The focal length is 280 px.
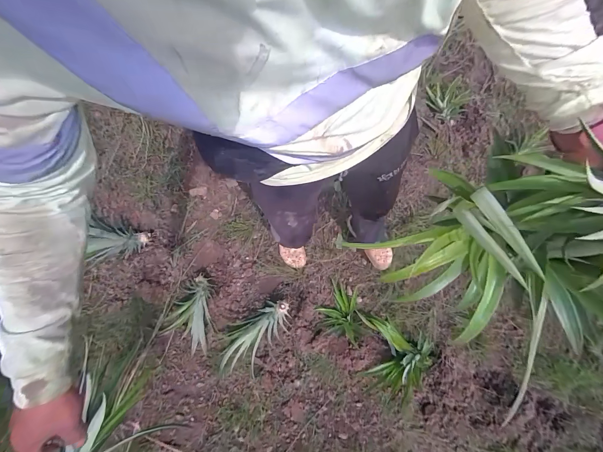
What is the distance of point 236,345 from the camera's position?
1.163 meters

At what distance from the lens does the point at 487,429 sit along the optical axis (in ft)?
4.299

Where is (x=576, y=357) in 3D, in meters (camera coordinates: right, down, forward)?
(1.337, 0.639, 1.374)

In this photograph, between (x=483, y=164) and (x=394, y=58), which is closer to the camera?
(x=394, y=58)

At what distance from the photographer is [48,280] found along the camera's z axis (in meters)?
0.330

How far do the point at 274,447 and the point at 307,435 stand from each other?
16.0 cm

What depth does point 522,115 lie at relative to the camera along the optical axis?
4.537ft

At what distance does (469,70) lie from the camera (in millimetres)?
1326

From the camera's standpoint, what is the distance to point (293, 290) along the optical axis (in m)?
1.342

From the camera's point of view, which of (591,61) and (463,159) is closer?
(591,61)

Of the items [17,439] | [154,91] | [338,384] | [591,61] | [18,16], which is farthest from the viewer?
[338,384]

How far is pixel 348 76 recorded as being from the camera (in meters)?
0.307

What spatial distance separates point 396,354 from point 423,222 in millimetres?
625

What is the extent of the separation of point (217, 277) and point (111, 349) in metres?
0.530

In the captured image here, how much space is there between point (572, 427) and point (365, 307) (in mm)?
1192

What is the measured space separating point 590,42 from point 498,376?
5.261ft

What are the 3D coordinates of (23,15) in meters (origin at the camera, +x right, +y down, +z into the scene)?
(-0.157, -0.119, 0.159)

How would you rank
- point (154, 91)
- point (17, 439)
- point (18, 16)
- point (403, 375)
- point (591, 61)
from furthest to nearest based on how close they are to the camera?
1. point (403, 375)
2. point (17, 439)
3. point (591, 61)
4. point (154, 91)
5. point (18, 16)

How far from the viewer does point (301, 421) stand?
1307 mm

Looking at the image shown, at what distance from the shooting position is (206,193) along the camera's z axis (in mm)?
1332

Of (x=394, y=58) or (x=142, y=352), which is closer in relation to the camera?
(x=394, y=58)

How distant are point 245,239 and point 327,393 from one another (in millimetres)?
805

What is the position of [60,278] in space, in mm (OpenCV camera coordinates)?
(-289, 63, 339)
